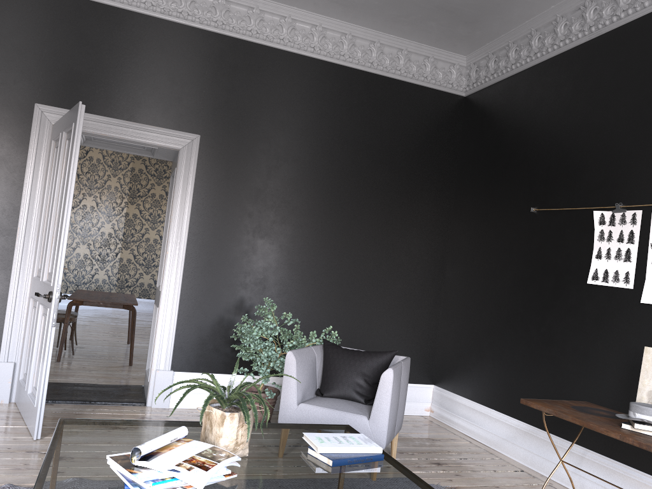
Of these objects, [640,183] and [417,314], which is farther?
[417,314]

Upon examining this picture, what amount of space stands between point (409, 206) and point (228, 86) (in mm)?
2214

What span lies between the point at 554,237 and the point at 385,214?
180 cm

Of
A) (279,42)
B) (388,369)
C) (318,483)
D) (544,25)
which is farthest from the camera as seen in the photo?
(279,42)

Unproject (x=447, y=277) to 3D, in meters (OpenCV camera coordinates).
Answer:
(1.33, 0.24, 6.15)

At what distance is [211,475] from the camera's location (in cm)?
189

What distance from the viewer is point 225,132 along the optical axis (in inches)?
211

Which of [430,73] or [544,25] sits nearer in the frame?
[544,25]

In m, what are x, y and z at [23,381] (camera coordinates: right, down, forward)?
(-2.46, 1.02, 4.59)

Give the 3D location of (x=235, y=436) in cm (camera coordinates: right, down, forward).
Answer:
(-37, 73, 229)

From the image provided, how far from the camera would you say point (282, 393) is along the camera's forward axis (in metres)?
4.02

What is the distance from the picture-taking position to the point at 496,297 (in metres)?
5.32

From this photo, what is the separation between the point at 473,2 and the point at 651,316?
119 inches

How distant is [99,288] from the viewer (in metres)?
13.2

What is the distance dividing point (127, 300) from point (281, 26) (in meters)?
4.01

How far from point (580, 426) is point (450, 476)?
1.04 metres

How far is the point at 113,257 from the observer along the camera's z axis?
43.9 ft

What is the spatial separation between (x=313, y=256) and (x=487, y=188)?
188 centimetres

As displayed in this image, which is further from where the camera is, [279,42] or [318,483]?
[279,42]

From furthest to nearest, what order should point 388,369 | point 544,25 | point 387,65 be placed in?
point 387,65 → point 544,25 → point 388,369

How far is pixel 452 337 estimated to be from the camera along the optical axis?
5.93 metres

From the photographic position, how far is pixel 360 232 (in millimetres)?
5843

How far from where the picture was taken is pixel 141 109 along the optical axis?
510cm
